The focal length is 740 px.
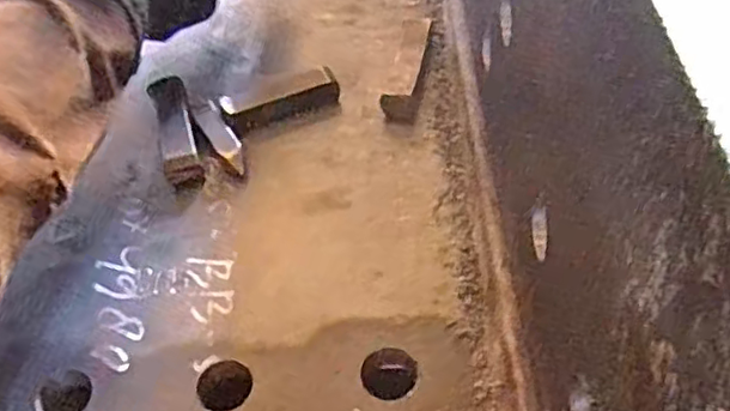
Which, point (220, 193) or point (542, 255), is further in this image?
point (220, 193)

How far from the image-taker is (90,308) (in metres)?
0.370

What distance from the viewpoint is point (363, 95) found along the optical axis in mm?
460

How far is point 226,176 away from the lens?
1.379 ft

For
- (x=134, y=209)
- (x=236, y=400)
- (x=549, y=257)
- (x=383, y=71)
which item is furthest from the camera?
(x=383, y=71)

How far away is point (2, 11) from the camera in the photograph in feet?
1.023

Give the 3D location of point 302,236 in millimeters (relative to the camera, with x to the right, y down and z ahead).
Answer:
(-33, 16, 388)

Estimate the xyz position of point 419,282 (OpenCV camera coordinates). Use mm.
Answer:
(27, 38, 368)

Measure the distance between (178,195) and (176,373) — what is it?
0.374 feet

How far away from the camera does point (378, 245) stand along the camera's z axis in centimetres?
38.4

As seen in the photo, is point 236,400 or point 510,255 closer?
point 236,400

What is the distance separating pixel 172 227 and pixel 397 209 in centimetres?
12.3

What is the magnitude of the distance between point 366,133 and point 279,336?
14.1 centimetres

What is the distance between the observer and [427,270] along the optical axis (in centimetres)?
37.2

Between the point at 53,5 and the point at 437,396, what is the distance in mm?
242

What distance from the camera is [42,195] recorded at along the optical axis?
30.7 cm

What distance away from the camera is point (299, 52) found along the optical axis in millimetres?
494

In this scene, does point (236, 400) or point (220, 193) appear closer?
point (236, 400)

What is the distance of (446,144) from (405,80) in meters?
0.045

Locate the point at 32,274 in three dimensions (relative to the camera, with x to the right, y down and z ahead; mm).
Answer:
(-172, 36, 383)

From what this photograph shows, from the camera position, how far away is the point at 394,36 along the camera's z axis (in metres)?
0.499

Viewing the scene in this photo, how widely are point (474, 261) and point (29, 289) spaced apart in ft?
0.746

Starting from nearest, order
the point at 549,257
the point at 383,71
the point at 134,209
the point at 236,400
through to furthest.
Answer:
the point at 236,400
the point at 549,257
the point at 134,209
the point at 383,71
